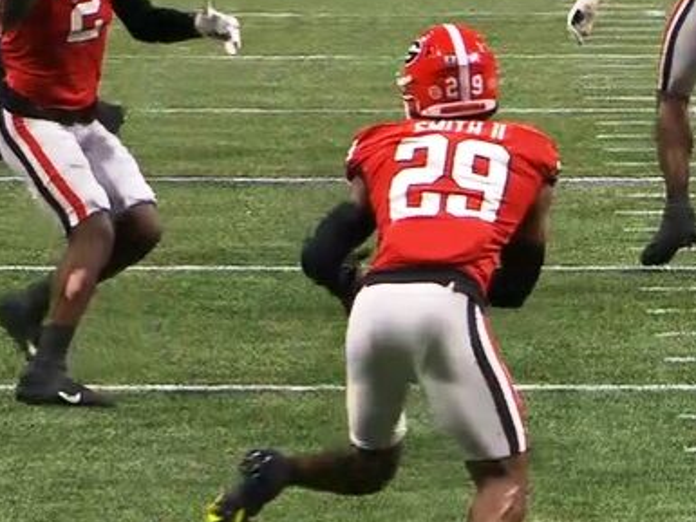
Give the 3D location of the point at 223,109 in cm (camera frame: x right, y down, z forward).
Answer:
(-68, -83, 3428)

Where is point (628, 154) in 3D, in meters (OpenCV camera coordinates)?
(1.35, -0.51, 30.39)

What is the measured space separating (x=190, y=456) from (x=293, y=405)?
5.18 ft

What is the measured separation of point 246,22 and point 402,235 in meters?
28.2

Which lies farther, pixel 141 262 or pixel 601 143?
pixel 601 143

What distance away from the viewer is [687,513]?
652 inches

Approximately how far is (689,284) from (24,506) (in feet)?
23.5

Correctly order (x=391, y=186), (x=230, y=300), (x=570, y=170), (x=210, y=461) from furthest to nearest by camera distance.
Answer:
(x=570, y=170), (x=230, y=300), (x=210, y=461), (x=391, y=186)

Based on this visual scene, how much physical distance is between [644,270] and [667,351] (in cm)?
316

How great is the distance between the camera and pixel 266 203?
27.8 meters

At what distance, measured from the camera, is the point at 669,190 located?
78.9 ft

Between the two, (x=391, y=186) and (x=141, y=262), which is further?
(x=141, y=262)

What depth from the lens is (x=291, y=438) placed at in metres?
18.8

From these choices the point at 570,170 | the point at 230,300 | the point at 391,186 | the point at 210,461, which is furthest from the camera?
the point at 570,170

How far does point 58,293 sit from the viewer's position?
2007 centimetres

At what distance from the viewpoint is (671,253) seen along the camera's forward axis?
24.0 metres

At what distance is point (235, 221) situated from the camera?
26843mm

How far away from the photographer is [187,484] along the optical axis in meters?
17.4

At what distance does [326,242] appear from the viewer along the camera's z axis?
49.1 ft

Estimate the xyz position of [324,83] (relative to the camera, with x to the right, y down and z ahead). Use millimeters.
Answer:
(-136, -1023, 36385)

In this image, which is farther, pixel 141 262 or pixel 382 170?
pixel 141 262

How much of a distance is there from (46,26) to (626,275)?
438 cm

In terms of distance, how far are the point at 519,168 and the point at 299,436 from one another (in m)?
4.10
